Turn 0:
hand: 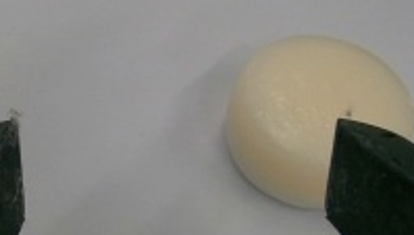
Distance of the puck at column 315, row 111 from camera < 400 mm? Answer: yes
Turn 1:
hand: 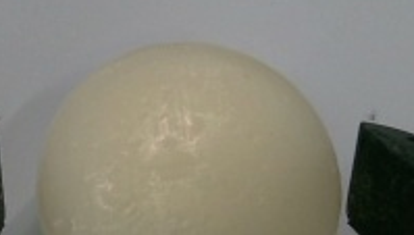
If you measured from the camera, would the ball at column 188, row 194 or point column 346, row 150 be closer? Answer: the ball at column 188, row 194
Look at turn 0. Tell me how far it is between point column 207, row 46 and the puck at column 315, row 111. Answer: 77 mm
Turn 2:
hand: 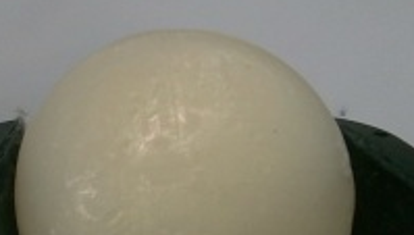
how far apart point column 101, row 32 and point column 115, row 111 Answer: 120 mm
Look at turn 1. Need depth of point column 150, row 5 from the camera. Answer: 151 mm
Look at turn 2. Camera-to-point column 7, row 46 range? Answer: 177 mm
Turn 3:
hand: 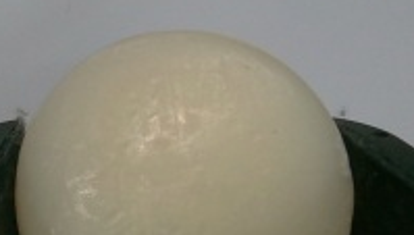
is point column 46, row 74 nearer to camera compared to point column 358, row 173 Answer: no
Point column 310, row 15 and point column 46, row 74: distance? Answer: 138 mm
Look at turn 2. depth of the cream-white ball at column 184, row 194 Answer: 72 mm
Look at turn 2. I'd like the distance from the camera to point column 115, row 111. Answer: 76 mm
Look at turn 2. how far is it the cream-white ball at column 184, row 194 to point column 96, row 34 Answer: 131 mm
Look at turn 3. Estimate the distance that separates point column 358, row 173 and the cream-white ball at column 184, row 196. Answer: 38 mm
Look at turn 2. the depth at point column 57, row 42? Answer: 182 mm
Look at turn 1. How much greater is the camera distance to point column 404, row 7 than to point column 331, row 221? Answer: 68 mm
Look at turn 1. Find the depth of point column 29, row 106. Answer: 129 mm
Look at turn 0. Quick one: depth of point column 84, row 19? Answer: 224 mm
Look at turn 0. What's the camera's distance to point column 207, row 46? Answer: 225 mm
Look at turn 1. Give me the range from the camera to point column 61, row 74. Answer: 135 mm
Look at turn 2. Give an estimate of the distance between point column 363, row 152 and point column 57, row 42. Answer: 134 mm
